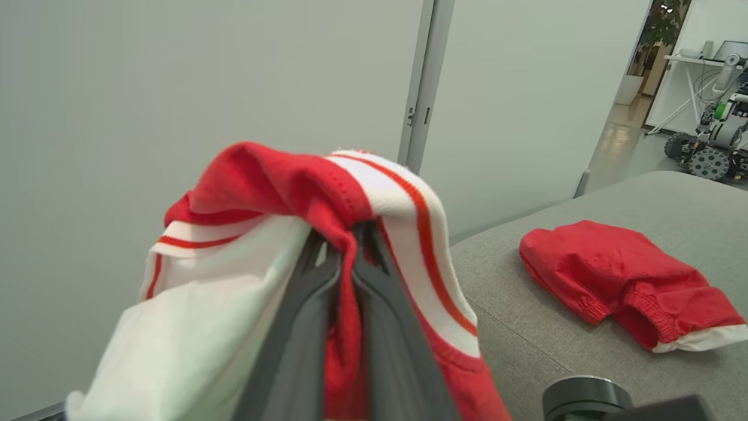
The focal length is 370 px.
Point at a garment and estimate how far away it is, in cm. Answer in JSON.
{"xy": [595, 263], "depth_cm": 40.6}
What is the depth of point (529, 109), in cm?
98.4
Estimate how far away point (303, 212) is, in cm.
9.7
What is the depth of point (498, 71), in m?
0.84
